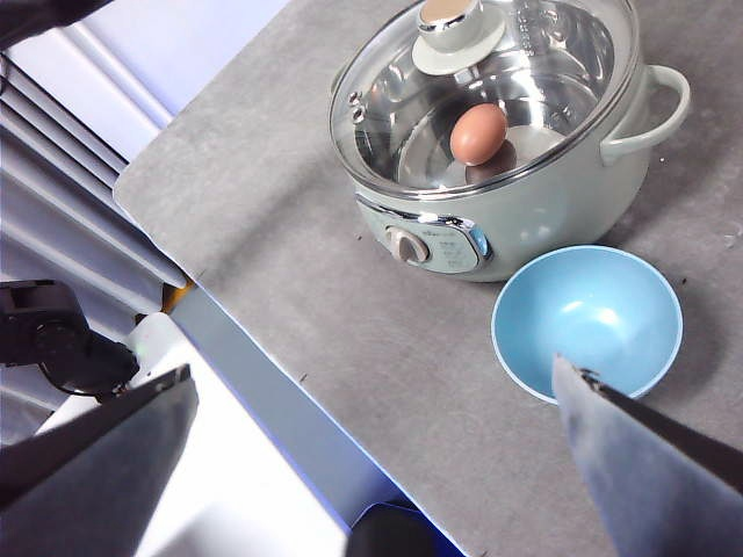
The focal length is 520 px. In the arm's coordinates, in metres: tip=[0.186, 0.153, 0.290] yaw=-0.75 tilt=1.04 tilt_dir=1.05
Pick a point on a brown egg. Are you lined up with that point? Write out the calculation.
Brown egg: pixel (478, 132)
Spot straight below the gripper: (531, 552)
Gap right in the picture ≈ 0.018 m (measured in the arm's xy plane; from this camera angle, the point appears left of the landing spot)
Gap up in the picture ≈ 0.299 m
Picture right, in the arm's axes = (cos(yaw), sin(yaw)) = (cos(-0.75), sin(-0.75)) = (0.732, -0.682)
Picture up, in the arm's axes = (-sin(yaw), cos(yaw)) = (0.682, 0.732)
Move = gap right × picture right + gap up × picture up = 0.018 × (0.732, -0.682) + 0.299 × (0.682, 0.732) = (0.217, 0.207) m
New position = tip + move = (0.186, 0.153) + (0.217, 0.207) = (0.403, 0.360) m
Length of the move = √(0.217² + 0.207²) = 0.300 m
Lined up (within 0.02 m)? 0.300 ≥ 0.02, so no
